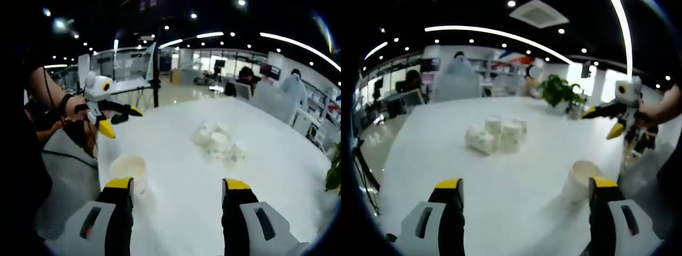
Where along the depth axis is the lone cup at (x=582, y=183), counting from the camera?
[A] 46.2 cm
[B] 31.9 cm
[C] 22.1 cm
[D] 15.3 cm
[D] 15.3 cm
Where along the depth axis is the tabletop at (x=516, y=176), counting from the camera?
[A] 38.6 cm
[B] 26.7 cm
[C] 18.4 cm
[B] 26.7 cm
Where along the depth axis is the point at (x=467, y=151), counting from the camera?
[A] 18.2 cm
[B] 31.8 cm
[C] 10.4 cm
[B] 31.8 cm
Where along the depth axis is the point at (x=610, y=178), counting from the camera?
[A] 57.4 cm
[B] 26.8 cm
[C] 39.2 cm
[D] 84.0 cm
[B] 26.8 cm
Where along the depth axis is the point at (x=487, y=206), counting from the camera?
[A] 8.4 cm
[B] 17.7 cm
[B] 17.7 cm
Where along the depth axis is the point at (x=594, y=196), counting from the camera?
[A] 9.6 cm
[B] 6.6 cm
[B] 6.6 cm
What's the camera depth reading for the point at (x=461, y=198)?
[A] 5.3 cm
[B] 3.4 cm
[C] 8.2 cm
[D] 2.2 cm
[C] 8.2 cm
